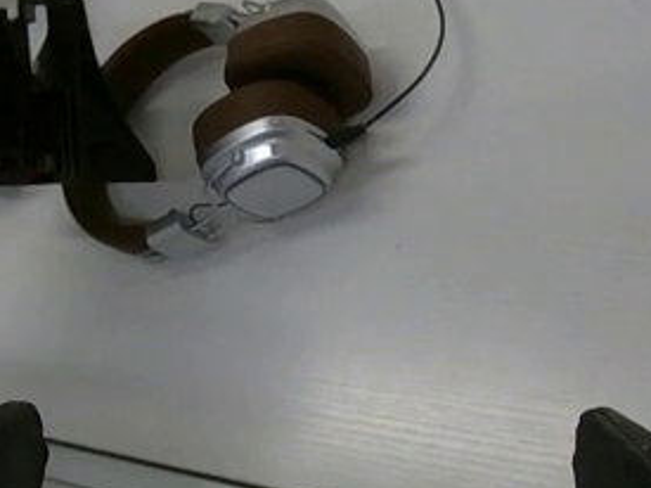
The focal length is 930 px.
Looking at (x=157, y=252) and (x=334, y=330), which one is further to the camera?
(x=157, y=252)

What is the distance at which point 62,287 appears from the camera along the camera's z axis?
1.948ft

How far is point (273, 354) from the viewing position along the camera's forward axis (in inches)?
19.91

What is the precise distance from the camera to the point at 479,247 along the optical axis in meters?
0.47

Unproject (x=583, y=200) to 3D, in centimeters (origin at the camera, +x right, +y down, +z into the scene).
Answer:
(12.6, -2.1, 45.5)

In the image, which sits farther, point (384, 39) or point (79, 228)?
point (79, 228)

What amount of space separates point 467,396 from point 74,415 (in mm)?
247

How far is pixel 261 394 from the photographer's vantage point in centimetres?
50.1

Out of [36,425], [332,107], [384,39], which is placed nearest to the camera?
[36,425]

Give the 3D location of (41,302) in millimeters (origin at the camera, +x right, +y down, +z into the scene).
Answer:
(-183, 38, 599)

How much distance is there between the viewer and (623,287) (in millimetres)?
431

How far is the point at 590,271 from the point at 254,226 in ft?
0.64

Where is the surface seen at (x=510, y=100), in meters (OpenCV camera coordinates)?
(0.097, -0.075, 0.493)

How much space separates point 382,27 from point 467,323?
191 millimetres

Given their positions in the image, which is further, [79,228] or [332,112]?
[79,228]

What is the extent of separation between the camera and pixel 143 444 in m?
0.53

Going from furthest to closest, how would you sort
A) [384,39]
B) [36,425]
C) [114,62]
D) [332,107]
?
[114,62], [384,39], [332,107], [36,425]

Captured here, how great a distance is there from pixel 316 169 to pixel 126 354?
16.8 cm

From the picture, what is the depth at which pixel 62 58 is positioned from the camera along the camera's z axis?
1.643ft

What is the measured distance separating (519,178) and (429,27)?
0.373 feet

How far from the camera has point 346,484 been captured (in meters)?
0.46

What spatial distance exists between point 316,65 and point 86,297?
0.21 m

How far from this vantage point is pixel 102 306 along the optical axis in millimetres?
573
